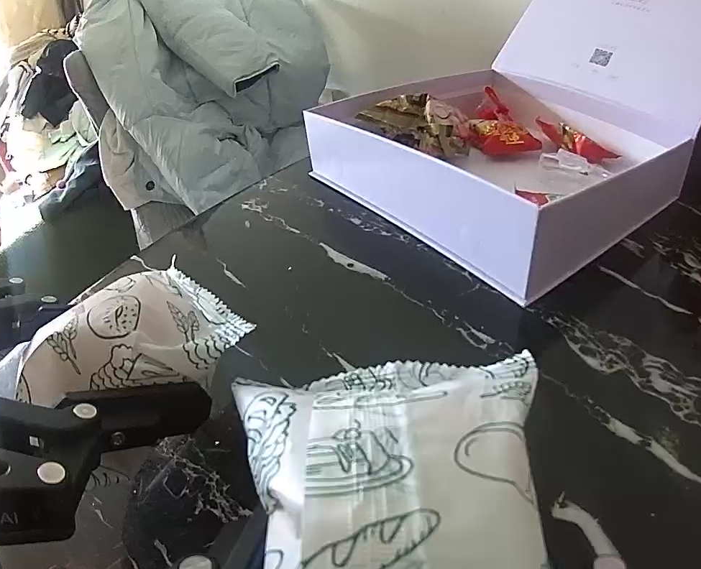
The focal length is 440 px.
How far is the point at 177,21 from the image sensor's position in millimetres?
687

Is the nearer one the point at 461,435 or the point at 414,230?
the point at 461,435

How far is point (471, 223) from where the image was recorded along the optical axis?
9.02 inches

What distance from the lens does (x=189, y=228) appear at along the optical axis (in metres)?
0.342

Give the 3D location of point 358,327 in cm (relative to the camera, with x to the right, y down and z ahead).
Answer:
(0.4, 2.2, 22.5)

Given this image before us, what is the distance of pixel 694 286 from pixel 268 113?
829mm

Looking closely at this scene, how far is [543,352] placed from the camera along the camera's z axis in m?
0.195

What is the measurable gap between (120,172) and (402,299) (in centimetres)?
70.6

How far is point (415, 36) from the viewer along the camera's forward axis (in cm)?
71.9

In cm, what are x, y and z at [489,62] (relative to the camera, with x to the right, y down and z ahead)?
(21.2, -37.6, 64.1)

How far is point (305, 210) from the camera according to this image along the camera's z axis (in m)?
0.328

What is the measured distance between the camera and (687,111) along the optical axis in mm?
267

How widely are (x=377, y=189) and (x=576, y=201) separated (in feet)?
0.445

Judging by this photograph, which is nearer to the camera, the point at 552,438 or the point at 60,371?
the point at 60,371

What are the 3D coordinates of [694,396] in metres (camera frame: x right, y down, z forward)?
(0.164, 0.047, 0.160)

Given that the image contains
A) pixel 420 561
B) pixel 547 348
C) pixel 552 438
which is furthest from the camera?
pixel 547 348

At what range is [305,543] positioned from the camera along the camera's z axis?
7.3 centimetres

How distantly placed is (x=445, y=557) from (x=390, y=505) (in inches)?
0.59

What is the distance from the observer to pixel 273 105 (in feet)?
2.797

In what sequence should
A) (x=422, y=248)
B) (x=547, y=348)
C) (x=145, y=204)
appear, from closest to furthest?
(x=547, y=348), (x=422, y=248), (x=145, y=204)

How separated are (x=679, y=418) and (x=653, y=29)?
36.0cm

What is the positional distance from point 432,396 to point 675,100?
358mm

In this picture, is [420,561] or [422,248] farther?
[422,248]
